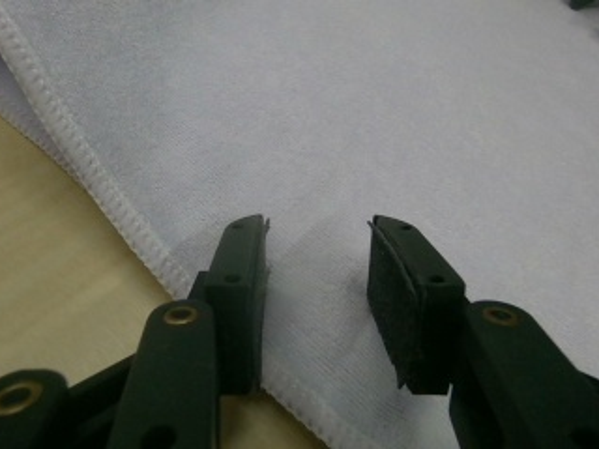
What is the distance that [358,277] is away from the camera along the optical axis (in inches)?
4.72

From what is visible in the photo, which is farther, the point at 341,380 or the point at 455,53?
the point at 455,53

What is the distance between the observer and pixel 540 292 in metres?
0.15

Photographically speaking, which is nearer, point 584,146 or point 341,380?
point 341,380

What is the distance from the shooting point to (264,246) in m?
0.11

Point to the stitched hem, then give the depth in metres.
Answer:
(115, 212), 0.095 metres

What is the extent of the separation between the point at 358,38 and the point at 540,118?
0.333ft

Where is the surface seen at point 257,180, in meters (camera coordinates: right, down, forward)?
(-0.014, -0.015, 0.137)

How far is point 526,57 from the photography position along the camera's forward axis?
0.24 m

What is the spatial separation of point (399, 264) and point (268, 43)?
13.5 centimetres

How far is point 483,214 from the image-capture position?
0.549 ft

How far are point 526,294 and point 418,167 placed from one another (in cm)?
6.2

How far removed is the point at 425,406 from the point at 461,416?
24 mm

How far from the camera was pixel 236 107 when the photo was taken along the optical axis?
159 millimetres

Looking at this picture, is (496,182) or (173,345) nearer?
(173,345)

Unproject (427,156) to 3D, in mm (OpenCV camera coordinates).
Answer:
(54, -29, 176)

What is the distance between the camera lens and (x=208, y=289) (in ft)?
0.24

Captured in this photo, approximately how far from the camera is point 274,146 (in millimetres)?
152
